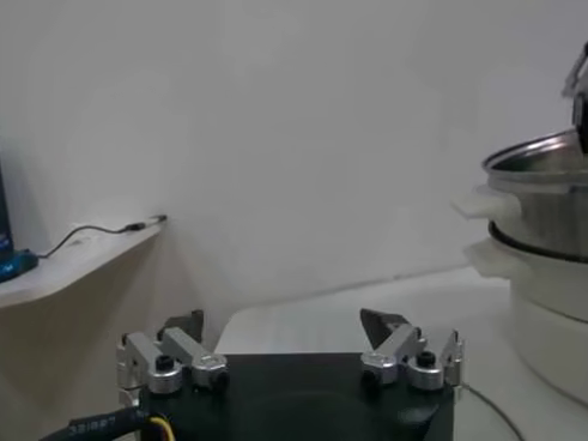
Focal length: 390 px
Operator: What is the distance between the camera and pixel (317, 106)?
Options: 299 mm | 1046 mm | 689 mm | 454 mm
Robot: 689 mm
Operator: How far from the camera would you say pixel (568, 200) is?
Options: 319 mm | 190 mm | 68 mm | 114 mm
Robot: 319 mm
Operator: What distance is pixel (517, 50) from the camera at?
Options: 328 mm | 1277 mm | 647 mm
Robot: 647 mm
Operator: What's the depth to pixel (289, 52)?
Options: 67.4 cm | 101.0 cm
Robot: 67.4 cm
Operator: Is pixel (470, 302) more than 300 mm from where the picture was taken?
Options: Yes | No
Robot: Yes
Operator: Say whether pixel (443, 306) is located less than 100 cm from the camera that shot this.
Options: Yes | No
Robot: Yes
